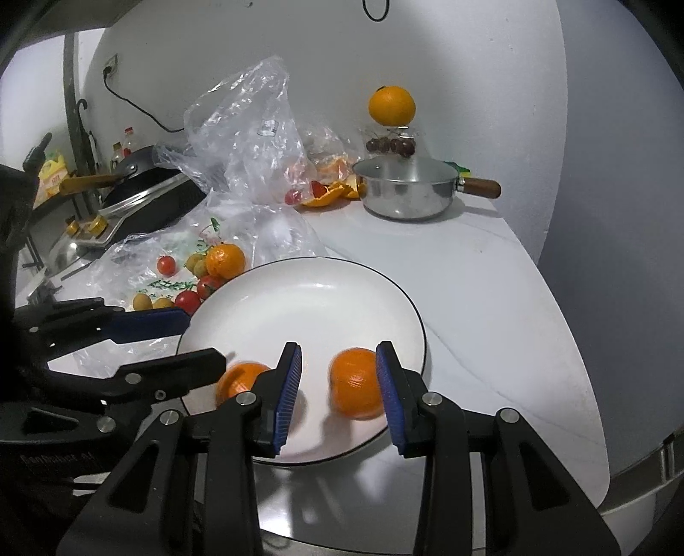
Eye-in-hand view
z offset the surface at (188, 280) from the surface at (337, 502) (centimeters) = 18.4
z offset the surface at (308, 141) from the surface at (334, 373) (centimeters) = 29.9
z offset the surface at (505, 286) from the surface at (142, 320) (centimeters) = 11.3
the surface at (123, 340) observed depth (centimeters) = 11.5
